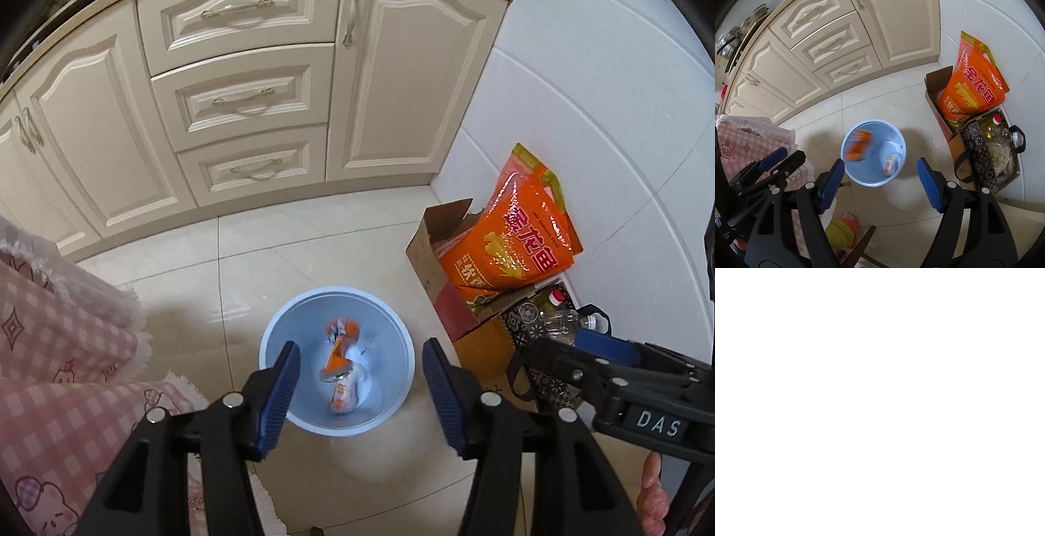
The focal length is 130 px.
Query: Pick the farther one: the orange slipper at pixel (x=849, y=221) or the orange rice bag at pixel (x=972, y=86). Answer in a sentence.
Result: The orange slipper is further away.
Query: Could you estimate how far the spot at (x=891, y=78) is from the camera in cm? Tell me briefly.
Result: About 85.5 centimeters.
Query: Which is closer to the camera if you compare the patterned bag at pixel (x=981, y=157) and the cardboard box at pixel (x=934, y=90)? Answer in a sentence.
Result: The patterned bag is in front.
